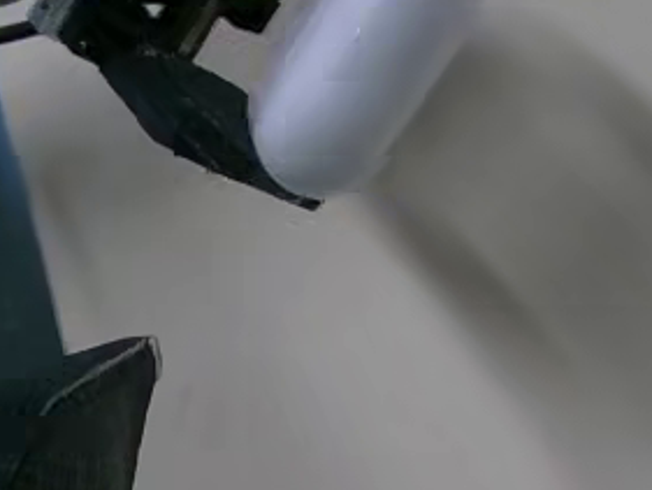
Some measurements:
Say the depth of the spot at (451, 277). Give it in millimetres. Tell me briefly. Roughly 262 mm from the viewpoint.
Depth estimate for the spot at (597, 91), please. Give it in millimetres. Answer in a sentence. Its depth is about 267 mm.
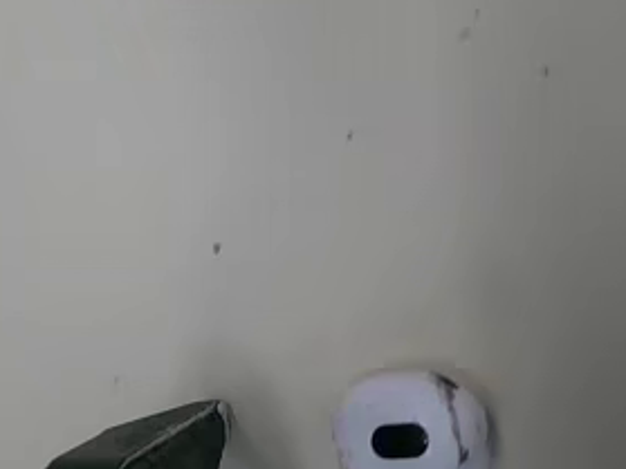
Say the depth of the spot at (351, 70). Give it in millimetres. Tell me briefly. Roughly 94 mm from the viewpoint.
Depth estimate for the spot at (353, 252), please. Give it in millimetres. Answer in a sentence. Its depth is about 98 mm.
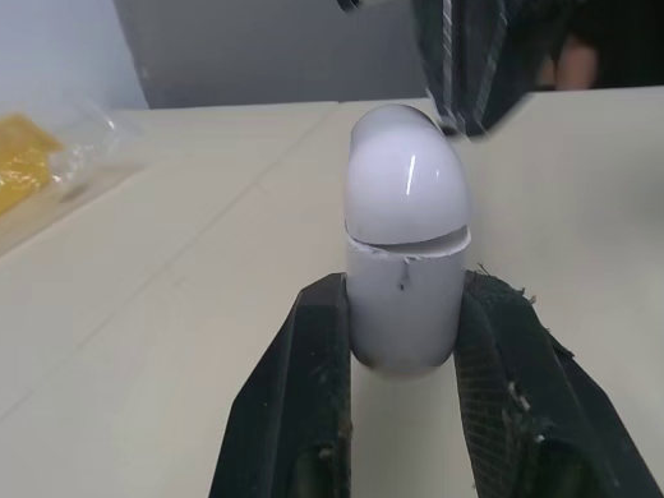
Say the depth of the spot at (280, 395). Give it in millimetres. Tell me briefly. Roughly 65 mm from the viewpoint.
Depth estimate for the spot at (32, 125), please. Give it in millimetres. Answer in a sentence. Its depth is about 486 mm.
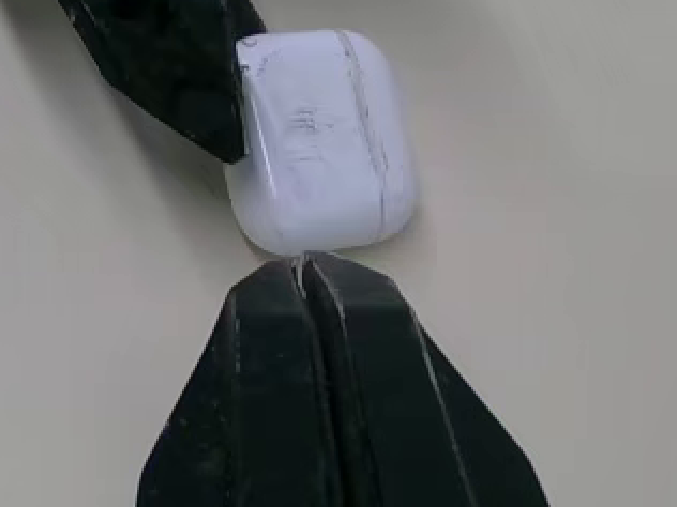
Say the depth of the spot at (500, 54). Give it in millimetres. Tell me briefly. Roughly 234 mm from the viewpoint.
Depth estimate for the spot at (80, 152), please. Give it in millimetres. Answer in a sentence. Its depth is about 199 mm.
